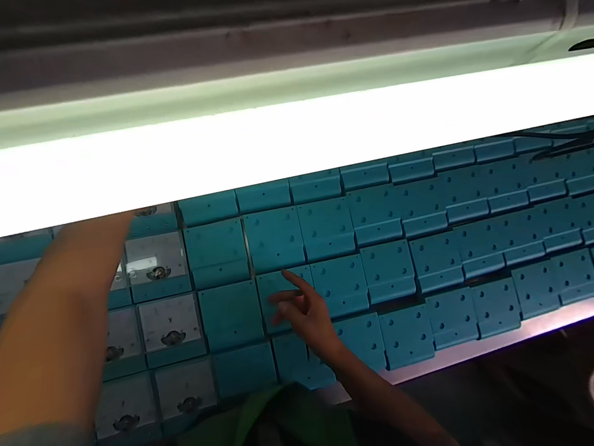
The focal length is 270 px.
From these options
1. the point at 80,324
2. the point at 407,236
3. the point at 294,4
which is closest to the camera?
the point at 294,4

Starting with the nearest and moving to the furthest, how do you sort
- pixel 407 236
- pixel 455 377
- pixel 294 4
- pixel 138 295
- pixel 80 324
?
1. pixel 294 4
2. pixel 80 324
3. pixel 138 295
4. pixel 407 236
5. pixel 455 377

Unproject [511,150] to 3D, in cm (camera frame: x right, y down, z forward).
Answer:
(47.0, -15.9, 59.4)

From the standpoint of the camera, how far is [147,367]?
461 millimetres

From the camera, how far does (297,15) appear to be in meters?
0.086

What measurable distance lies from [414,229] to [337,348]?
28.1 centimetres

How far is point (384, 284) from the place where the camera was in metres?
0.527

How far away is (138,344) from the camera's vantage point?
46.1cm

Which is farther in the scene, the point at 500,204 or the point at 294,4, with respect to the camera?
the point at 500,204

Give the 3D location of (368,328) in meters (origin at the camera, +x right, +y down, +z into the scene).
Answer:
(0.136, 0.201, 0.518)

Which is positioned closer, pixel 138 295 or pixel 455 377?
pixel 138 295

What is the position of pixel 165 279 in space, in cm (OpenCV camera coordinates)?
(-23.2, 9.9, 48.0)

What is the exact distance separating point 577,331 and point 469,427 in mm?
660

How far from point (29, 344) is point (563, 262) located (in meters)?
0.873

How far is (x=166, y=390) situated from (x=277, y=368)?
191mm

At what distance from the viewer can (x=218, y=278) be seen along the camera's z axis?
0.486 metres

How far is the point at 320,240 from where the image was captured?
518 mm

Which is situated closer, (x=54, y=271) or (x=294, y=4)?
(x=294, y=4)

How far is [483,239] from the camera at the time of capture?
1.844ft

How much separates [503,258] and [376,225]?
28.6cm

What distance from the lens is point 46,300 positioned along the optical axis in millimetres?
244

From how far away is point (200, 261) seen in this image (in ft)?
1.586

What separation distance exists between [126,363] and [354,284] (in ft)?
1.379
